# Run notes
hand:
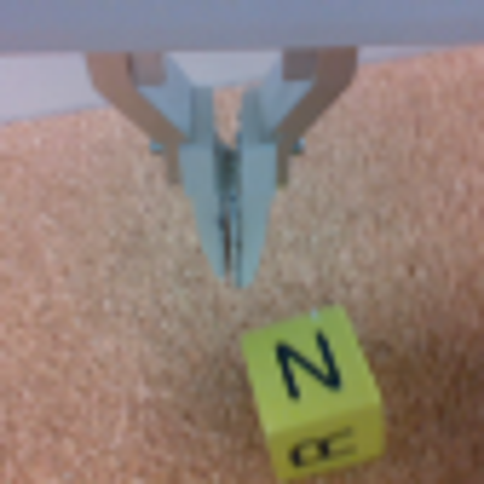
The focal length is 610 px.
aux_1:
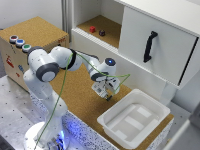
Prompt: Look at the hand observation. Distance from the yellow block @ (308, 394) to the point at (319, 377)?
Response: 0.6 cm

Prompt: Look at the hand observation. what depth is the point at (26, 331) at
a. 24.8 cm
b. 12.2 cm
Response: a

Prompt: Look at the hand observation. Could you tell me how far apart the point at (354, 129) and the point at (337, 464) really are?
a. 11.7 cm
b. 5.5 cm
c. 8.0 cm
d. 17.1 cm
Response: d

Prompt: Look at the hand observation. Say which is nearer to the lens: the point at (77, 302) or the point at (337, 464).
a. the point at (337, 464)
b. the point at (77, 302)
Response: a

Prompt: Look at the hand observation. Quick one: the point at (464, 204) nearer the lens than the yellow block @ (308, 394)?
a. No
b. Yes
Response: a

